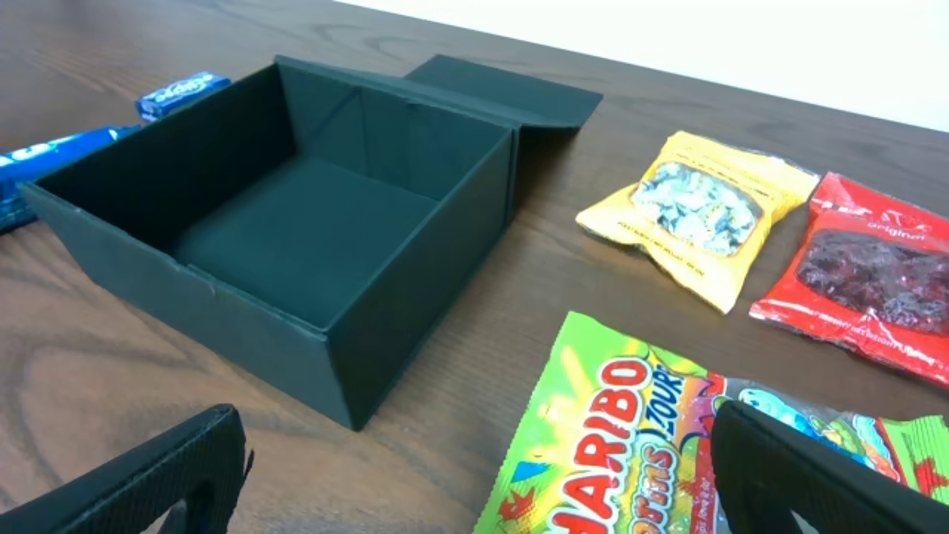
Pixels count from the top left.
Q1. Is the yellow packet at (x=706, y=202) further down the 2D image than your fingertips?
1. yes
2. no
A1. 2

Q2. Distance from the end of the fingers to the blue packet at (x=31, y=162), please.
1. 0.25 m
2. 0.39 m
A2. 2

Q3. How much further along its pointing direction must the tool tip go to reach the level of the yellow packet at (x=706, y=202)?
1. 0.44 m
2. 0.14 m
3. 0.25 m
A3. 3

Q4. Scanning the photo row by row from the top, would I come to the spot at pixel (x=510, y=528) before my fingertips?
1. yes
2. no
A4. 2

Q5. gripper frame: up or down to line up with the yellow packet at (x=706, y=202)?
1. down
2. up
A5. 1

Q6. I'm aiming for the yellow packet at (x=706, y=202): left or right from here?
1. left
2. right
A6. 2

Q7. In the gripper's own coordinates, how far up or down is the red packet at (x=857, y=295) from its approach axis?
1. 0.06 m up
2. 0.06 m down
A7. 2

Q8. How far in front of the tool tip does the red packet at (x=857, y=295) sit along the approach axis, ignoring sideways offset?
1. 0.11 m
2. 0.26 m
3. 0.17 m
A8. 3

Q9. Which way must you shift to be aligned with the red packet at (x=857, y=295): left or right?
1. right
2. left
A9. 1

